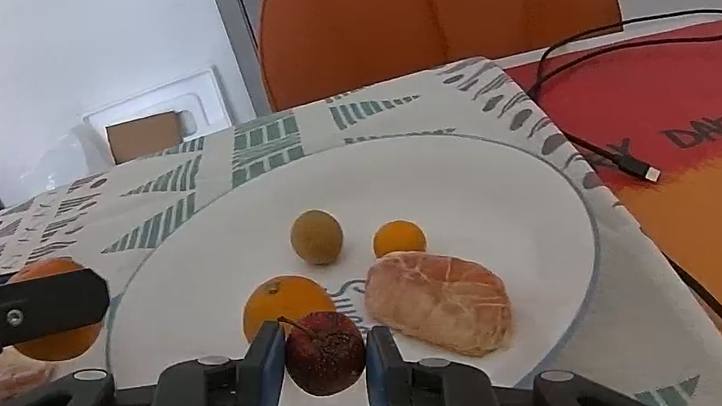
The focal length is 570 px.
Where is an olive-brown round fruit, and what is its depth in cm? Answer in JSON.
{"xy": [315, 231], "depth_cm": 27.7}
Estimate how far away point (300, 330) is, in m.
0.13
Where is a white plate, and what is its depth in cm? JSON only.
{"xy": [493, 204], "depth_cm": 25.3}
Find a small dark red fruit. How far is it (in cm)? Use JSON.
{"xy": [323, 352], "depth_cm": 12.3}
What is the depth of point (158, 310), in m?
0.25
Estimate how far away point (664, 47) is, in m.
0.42
